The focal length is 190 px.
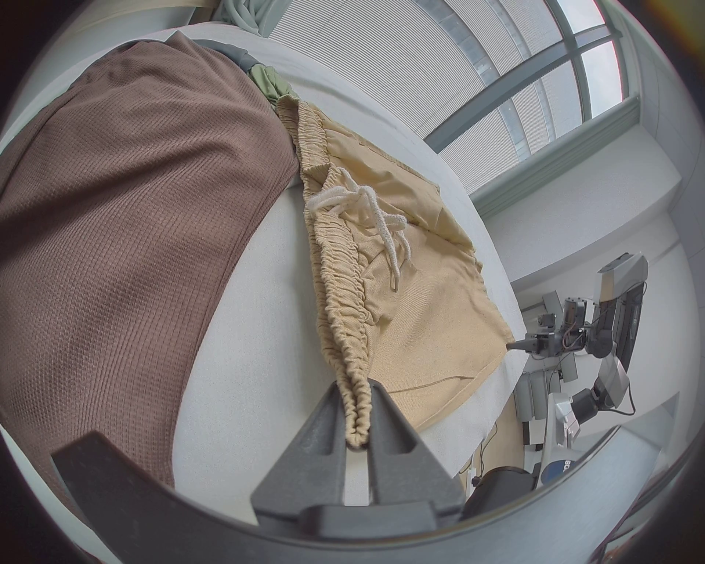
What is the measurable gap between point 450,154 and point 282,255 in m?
1.722

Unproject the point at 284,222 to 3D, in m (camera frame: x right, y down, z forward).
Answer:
(-0.055, -0.049, 0.146)

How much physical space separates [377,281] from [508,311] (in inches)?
28.35

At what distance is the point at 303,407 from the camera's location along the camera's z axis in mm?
101

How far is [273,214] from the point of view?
14.1cm

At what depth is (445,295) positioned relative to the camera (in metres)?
0.245

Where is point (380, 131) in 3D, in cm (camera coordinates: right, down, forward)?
(8.0, -41.4, 43.5)

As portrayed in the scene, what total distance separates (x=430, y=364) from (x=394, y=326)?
0.211 ft

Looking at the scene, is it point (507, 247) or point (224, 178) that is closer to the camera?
point (224, 178)

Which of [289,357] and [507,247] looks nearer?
[289,357]

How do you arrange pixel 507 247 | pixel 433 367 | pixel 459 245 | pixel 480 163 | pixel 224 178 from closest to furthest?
pixel 224 178 < pixel 433 367 < pixel 459 245 < pixel 480 163 < pixel 507 247

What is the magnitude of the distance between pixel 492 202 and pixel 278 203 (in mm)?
2119

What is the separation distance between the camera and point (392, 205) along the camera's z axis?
0.724ft

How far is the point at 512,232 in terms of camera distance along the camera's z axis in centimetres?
154.1

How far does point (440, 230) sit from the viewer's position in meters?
0.292

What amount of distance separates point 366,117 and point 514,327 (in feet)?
2.862

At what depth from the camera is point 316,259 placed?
11.2 centimetres

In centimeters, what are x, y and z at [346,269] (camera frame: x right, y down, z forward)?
(-0.3, -0.7, 11.2)

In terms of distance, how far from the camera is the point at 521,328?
0.683m

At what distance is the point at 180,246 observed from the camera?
2.99 inches

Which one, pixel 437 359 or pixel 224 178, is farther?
pixel 437 359

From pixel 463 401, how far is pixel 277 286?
24.6cm

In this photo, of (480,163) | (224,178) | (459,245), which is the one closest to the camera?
(224,178)
